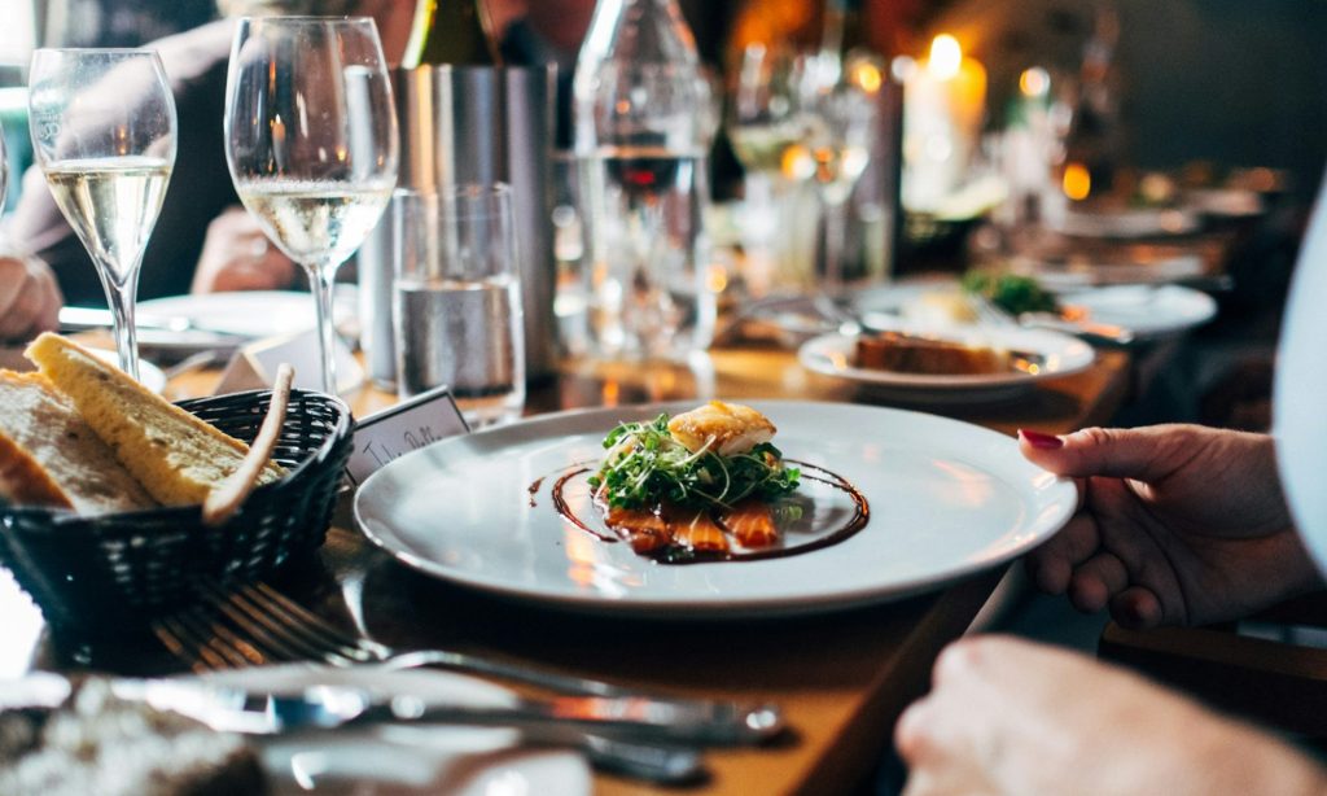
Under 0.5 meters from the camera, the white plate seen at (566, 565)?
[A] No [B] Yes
[A] No
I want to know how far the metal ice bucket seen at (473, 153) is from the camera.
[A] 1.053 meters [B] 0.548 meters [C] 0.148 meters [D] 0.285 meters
[A] 1.053 meters
